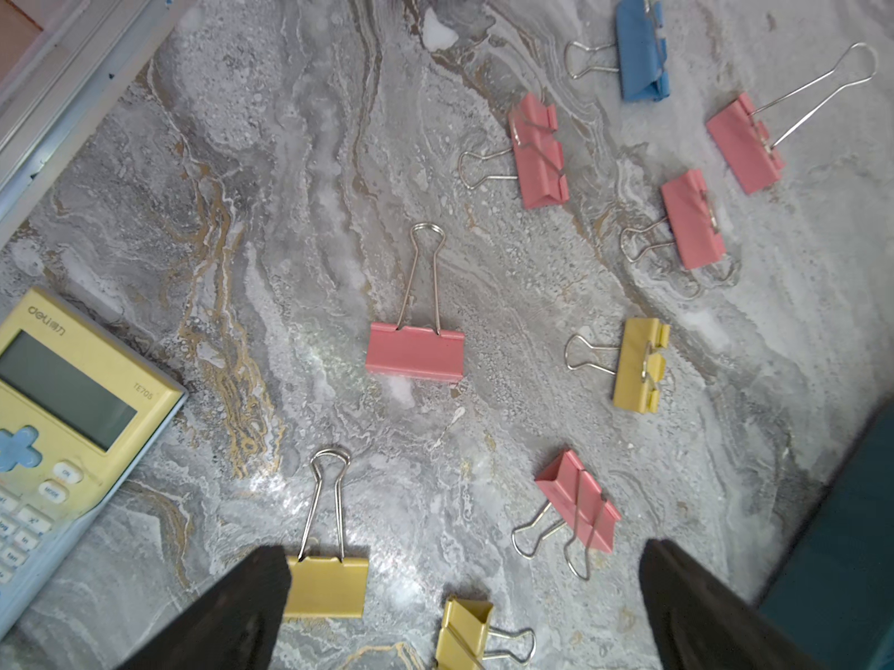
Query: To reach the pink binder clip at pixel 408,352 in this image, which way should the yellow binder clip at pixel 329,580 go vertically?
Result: Up.
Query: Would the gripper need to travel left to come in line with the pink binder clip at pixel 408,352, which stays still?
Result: Yes.
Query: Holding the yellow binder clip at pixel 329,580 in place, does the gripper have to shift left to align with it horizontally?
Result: Yes.
